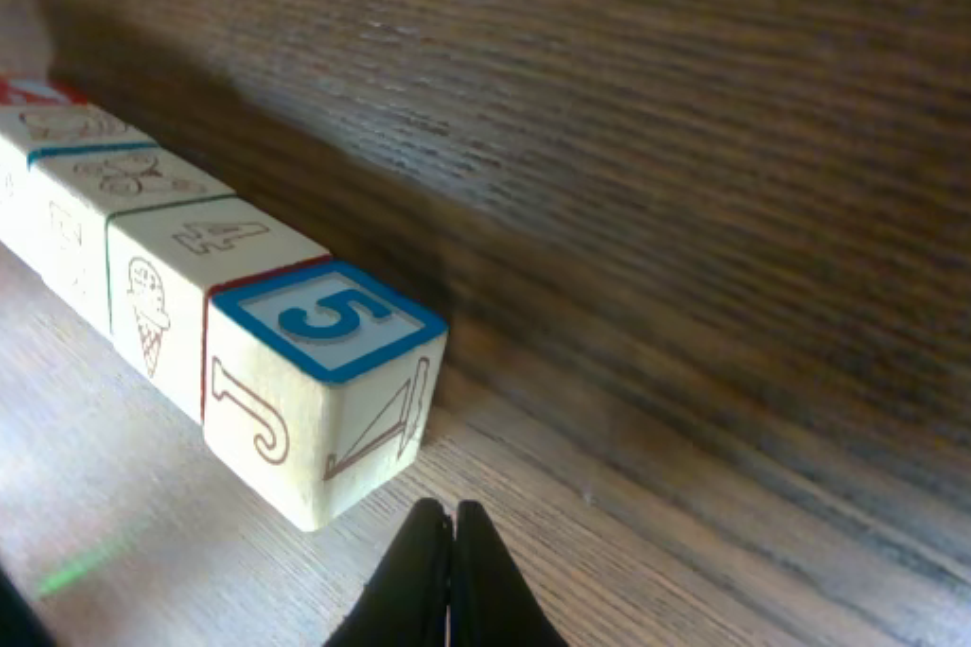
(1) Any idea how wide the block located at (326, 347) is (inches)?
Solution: 1.5 inches
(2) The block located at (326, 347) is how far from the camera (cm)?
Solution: 9.4 centimeters
